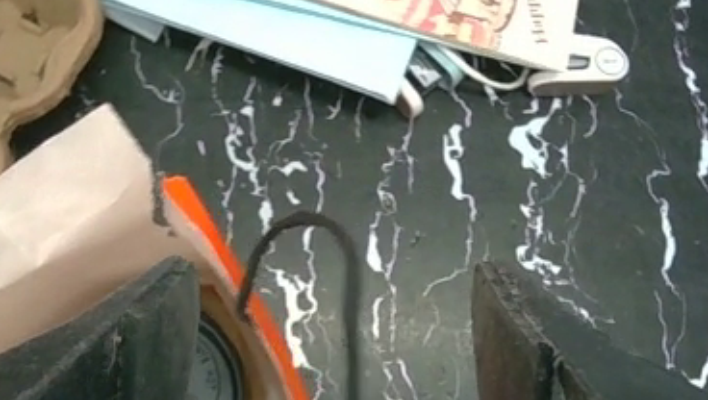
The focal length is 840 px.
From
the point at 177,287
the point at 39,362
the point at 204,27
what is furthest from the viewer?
the point at 204,27

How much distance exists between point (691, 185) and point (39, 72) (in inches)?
17.41

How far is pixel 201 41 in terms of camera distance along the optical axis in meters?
0.573

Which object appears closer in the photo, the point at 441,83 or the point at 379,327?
the point at 379,327

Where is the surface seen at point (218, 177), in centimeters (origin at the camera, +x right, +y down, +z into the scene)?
(-8.9, -1.5, 55.1)

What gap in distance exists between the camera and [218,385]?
41.7 centimetres

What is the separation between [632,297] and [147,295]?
478 millimetres

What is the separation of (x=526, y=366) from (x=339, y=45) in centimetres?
45.2

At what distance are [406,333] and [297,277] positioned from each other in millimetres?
79

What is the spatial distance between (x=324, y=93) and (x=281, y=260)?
118 millimetres

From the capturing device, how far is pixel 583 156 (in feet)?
1.867

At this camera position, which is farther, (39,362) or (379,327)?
(379,327)

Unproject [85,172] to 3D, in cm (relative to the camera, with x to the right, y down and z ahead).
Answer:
(-9.6, -1.0, 30.1)

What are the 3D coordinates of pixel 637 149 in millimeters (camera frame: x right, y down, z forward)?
(196, -36, 572)

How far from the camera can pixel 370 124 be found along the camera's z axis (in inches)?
22.29

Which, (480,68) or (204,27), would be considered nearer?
(204,27)

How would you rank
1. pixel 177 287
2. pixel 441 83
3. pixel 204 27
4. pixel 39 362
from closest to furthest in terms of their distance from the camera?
pixel 39 362 → pixel 177 287 → pixel 204 27 → pixel 441 83

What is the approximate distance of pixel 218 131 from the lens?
1.834ft

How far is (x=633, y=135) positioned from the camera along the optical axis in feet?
1.885

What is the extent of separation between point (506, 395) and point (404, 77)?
442 mm

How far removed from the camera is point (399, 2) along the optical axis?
0.536m

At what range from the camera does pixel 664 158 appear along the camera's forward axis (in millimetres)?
572

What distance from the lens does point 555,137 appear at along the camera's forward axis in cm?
57.1
